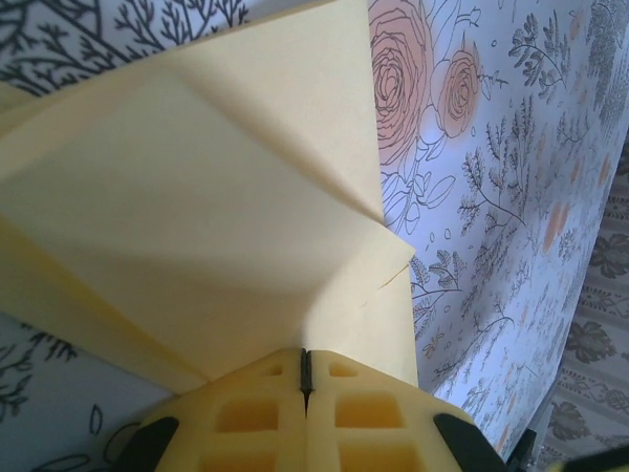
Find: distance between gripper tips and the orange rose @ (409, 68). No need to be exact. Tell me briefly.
8 cm in a straight line.
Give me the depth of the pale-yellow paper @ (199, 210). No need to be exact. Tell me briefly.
6 cm.
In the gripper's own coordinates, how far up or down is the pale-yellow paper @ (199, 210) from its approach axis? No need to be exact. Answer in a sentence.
Nudge it 5 cm up.
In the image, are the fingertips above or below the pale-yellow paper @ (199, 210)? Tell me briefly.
In the image, the fingertips are below the pale-yellow paper @ (199, 210).
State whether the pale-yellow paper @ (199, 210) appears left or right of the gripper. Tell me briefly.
Left!
